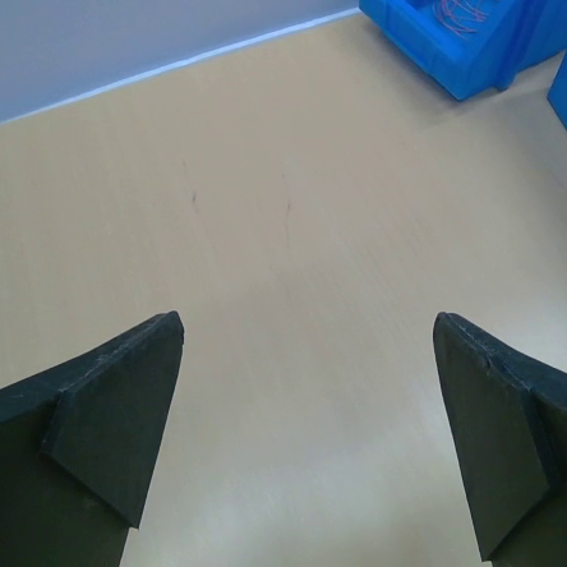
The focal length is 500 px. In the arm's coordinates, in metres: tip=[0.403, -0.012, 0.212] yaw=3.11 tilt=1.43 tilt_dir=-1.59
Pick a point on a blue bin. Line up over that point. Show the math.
Blue bin: pixel (529, 24)
Going straight down, the gripper lands at: (330, 451)
Error right in the image ≈ 0.166 m
Error up in the image ≈ 0.311 m
Image right, in the arm's axes = (cos(yaw), sin(yaw)) = (cos(3.11), sin(3.11)) = (-1.000, 0.032)
Image up, in the arm's axes = (-sin(yaw), cos(yaw)) = (-0.032, -1.000)
Move = error right × image right + error up × image up = 0.166 × (-1.000, 0.032) + 0.311 × (-0.032, -1.000) = (-0.176, -0.306) m
Goal = tip + move = (0.403, -0.012) + (-0.176, -0.306) = (0.227, -0.318) m
Length of the move = √((-0.176)² + (-0.306)²) = 0.353 m
Already lined up (within 0.02 m)? 0.353 ≥ 0.02, so no
